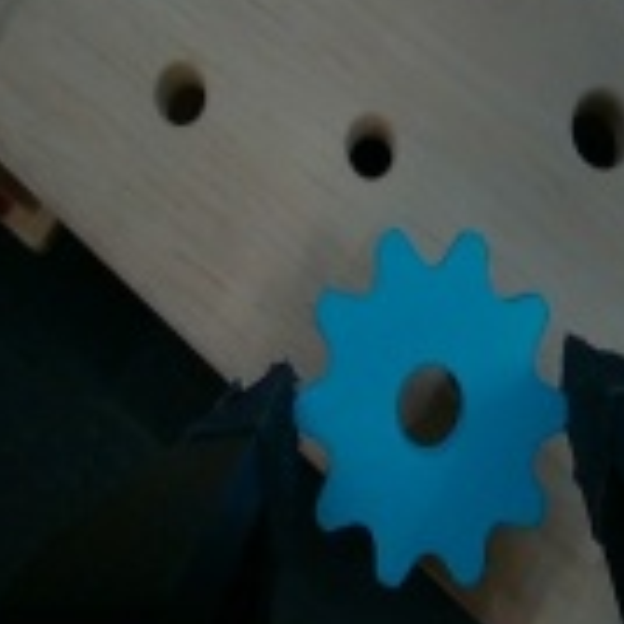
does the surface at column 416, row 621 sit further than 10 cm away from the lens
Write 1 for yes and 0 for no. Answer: 1
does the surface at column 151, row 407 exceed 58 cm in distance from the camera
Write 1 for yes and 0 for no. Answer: 0
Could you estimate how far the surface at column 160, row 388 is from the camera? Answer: About 24.4 cm from the camera.
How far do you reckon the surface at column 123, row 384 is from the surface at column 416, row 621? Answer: The distance is about 11.2 cm.
